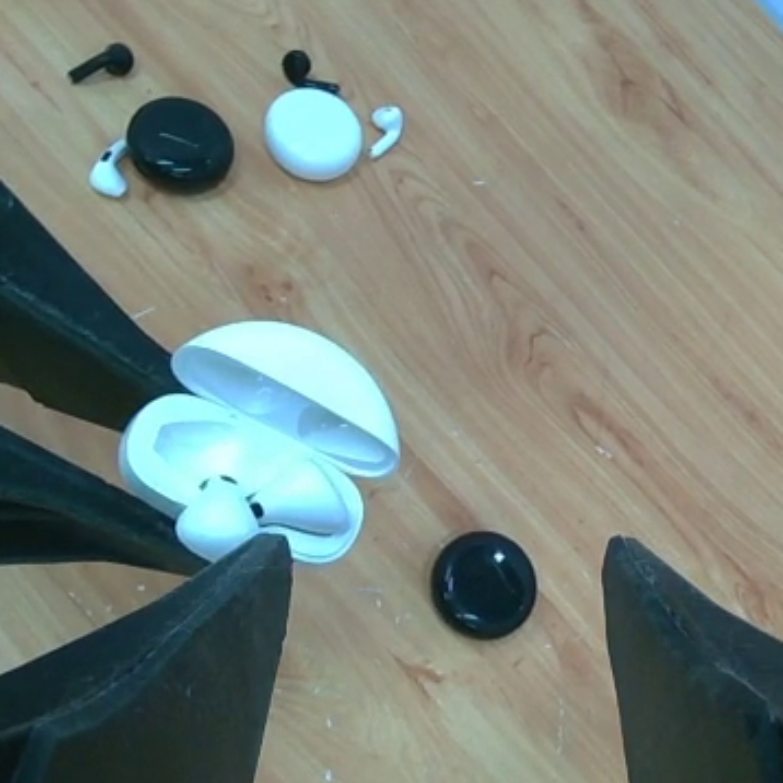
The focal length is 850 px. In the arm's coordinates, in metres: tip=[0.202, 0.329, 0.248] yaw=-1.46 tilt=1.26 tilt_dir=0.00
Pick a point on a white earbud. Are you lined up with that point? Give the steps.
White earbud: at (388, 119)
Going straight down, the gripper lands at: (286, 689)
Error right in the image ~ 0.027 m
Error up in the image ~ 0.295 m
Image right, in the arm's axes = (cos(yaw), sin(yaw)) = (cos(-1.46), sin(-1.46)) = (0.111, -0.994)
Image up, in the arm's axes = (-sin(yaw), cos(yaw)) = (0.994, 0.111)
Move = error right * image right + error up * image up = 0.027 * (0.111, -0.994) + 0.295 * (0.994, 0.111) = (0.296, 0.006) m
New position = tip + move = (0.202, 0.329) + (0.296, 0.006) = (0.498, 0.335) m
Distance to move = sqrt(0.296**2 + 0.006**2) = 0.296 m
Lined up (within 0.02 m)? 0.296 >= 0.02, so no
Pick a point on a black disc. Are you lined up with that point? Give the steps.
Black disc: at (480, 578)
Going straight down, the gripper lands at: (286, 689)
Error right in the image ~ 0.079 m
Error up in the image ~ 0.049 m
Image right, in the arm's axes = (cos(yaw), sin(yaw)) = (cos(-1.46), sin(-1.46)) = (0.111, -0.994)
Image up, in the arm's axes = (-sin(yaw), cos(yaw)) = (0.994, 0.111)
Move = error right * image right + error up * image up = 0.079 * (0.111, -0.994) + 0.049 * (0.994, 0.111) = (0.057, -0.073) m
New position = tip + move = (0.202, 0.329) + (0.057, -0.073) = (0.259, 0.256) m
Distance to move = sqrt(0.057**2 + (-0.073)**2) = 0.093 m
Lined up (within 0.02 m)? 0.093 >= 0.02, so no
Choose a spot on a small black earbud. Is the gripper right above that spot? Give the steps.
Small black earbud: at (296, 60)
Going straight down, the gripper lands at: (286, 689)
Error right in the image ~ -0.024 m
Error up in the image ~ 0.314 m
Image right, in the arm's axes = (cos(yaw), sin(yaw)) = (cos(-1.46), sin(-1.46)) = (0.111, -0.994)
Image up, in the arm's axes = (-sin(yaw), cos(yaw)) = (0.994, 0.111)
Move = error right * image right + error up * image up = -0.024 * (0.111, -0.994) + 0.314 * (0.994, 0.111) = (0.309, 0.059) m
New position = tip + move = (0.202, 0.329) + (0.309, 0.059) = (0.511, 0.388) m
Distance to move = sqrt(0.309**2 + 0.059**2) = 0.315 m
Lined up (within 0.02 m)? 0.315 >= 0.02, so no
